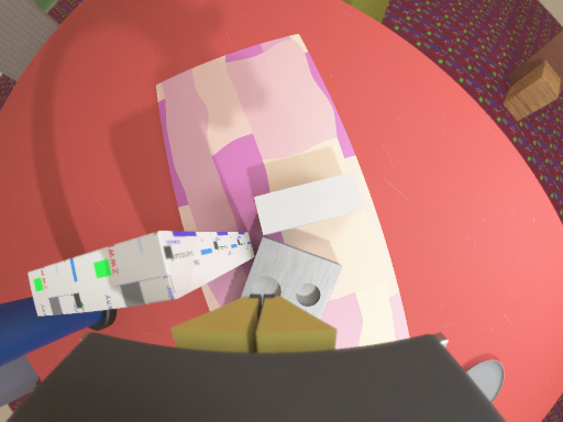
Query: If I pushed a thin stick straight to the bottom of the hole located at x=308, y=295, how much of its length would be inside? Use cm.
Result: 1.3 centimetres
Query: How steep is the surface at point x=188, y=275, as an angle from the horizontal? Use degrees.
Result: 90°
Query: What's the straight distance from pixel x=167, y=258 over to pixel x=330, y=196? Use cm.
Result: 18.9 centimetres
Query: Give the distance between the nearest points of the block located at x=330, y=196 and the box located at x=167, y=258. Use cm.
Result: 2.4 centimetres
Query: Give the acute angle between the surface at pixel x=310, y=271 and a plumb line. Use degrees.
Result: 90°
